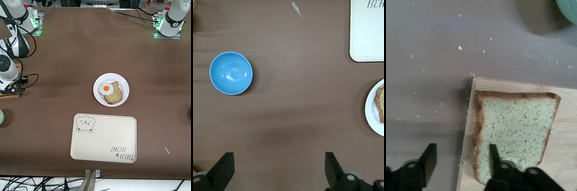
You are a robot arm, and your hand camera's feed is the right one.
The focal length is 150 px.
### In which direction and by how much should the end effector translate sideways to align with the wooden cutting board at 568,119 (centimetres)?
right: 16.2

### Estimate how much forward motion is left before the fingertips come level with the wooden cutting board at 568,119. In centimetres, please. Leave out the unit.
7.9

